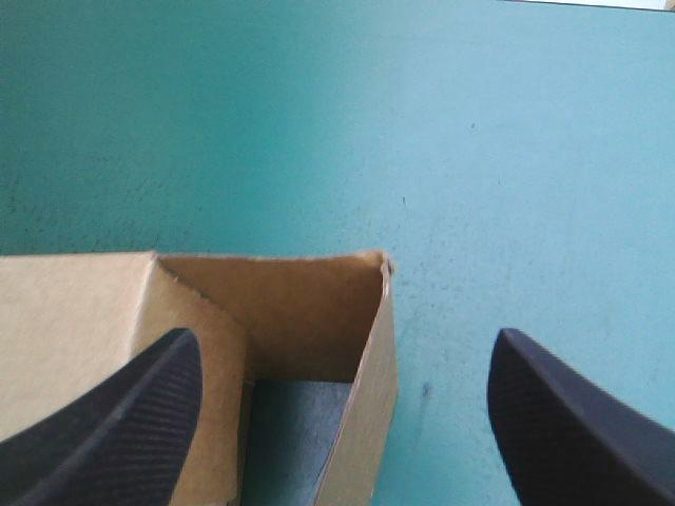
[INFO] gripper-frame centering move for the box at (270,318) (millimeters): 39 to the left / 77 down
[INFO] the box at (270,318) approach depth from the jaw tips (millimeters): 152
